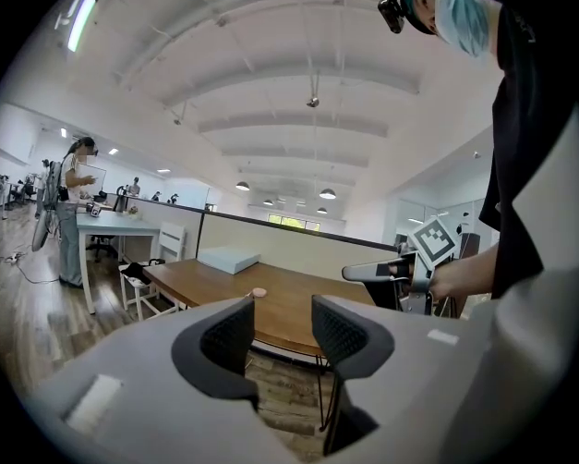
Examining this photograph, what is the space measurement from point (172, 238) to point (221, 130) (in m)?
4.20

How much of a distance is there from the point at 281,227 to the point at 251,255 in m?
0.26

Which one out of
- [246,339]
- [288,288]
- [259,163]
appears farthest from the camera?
[259,163]

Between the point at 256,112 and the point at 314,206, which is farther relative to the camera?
the point at 314,206

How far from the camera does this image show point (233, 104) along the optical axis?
8.549 feet

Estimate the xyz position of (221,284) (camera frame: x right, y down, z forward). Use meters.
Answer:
(-0.271, 0.209, 0.504)

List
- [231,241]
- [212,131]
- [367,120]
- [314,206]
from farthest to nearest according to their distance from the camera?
[314,206], [212,131], [367,120], [231,241]

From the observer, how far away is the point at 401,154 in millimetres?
2157

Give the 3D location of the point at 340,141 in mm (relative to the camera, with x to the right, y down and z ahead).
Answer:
(1466, -2583, 3449)

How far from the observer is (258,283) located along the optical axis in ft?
1.96

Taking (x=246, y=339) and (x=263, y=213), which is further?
(x=263, y=213)

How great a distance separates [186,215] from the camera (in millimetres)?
1075

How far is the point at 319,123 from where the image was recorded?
2.99 metres

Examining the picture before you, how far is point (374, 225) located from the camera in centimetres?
367.3

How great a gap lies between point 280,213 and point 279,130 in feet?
11.25

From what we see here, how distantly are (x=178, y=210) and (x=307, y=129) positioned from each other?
3703 millimetres

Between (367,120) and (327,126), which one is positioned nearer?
(367,120)

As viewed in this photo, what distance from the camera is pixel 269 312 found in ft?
1.31

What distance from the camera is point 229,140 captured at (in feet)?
13.18

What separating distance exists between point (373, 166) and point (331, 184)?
2124 millimetres

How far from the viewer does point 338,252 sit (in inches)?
33.68

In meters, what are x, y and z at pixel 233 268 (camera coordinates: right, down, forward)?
(-0.269, 0.176, 0.628)

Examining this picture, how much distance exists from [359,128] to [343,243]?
3615 mm
